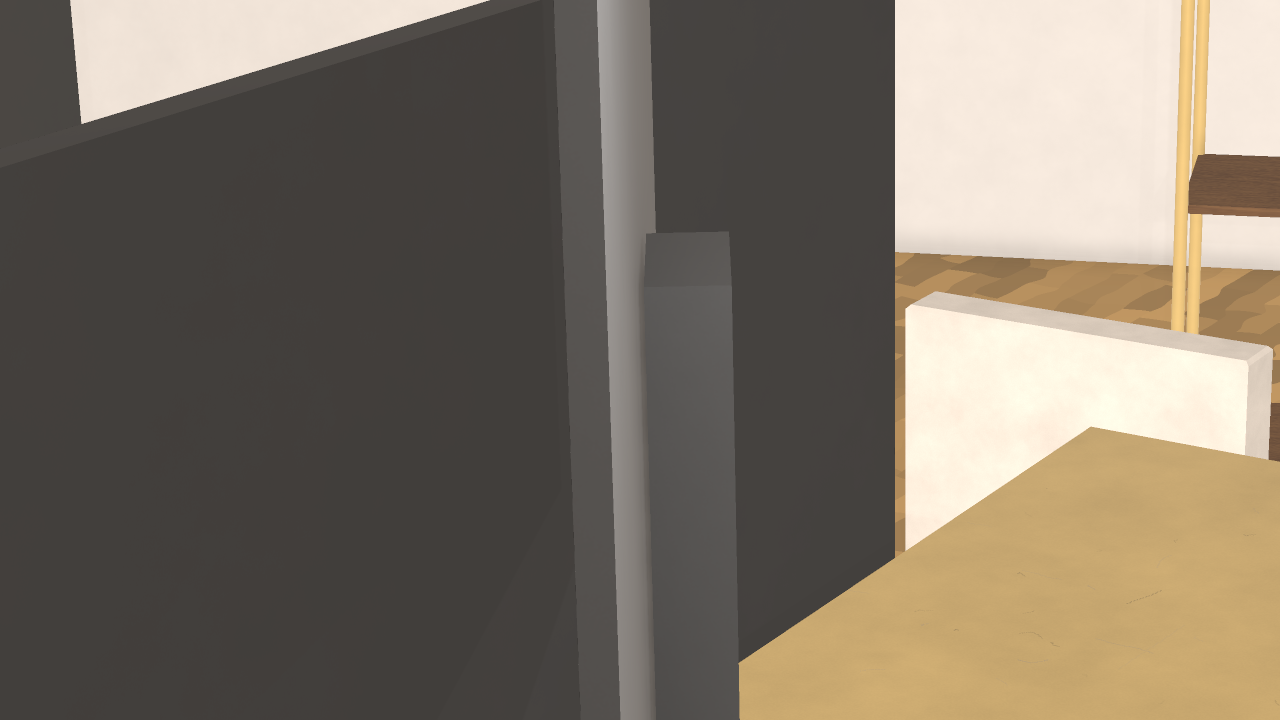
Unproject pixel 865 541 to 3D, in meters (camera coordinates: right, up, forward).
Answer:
(0.124, -0.100, 1.601)

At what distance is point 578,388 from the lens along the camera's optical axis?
566mm

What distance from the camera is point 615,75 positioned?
65.0cm

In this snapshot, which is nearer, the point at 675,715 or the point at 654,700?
the point at 675,715

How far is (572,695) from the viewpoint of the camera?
1.380 m

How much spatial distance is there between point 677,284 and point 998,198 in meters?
3.250

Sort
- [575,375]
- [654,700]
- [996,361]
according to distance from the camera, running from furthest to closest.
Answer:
[996,361]
[654,700]
[575,375]

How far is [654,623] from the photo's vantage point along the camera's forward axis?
33.99 inches

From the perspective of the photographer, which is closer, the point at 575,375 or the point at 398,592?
the point at 575,375

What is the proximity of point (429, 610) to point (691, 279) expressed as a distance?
1.540 feet

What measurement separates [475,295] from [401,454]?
3.10 inches

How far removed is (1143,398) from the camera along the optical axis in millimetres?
2789

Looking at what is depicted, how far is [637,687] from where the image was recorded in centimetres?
72.5

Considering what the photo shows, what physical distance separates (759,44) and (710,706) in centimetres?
61.3

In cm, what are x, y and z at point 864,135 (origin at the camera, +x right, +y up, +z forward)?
(11.7, 11.7, 152.8)

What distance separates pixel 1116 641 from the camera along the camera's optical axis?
1.266 m

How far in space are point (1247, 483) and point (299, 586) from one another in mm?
503

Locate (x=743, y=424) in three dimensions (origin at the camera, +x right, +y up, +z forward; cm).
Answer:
(5.2, -3.3, 147.2)

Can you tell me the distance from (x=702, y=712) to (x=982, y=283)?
311.7 cm

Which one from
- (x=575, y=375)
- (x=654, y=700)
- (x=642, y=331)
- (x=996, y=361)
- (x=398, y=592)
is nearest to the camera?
(x=575, y=375)

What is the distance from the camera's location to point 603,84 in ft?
1.864

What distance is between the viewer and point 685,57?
1.374m
